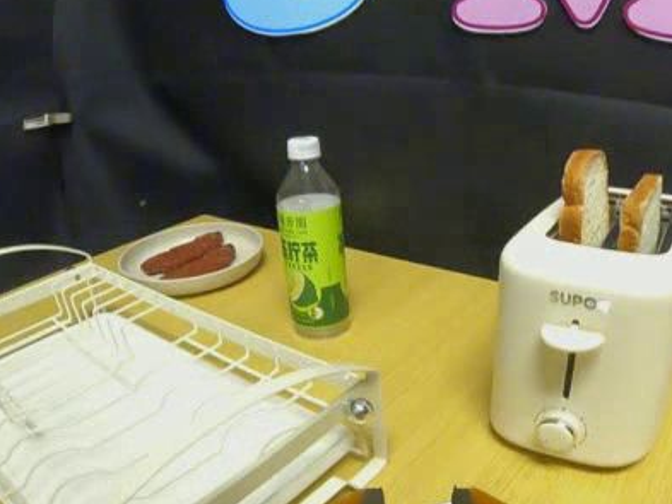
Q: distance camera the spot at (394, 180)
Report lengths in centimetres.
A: Maybe 74.2 centimetres.
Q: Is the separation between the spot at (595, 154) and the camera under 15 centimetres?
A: Nope
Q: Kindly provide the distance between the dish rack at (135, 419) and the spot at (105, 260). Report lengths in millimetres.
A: approx 436 millimetres
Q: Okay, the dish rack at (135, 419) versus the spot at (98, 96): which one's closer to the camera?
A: The dish rack at (135, 419) sits closer.
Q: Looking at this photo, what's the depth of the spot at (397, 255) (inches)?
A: Roughly 30.9 inches from the viewpoint.
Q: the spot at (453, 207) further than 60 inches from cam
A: Nope
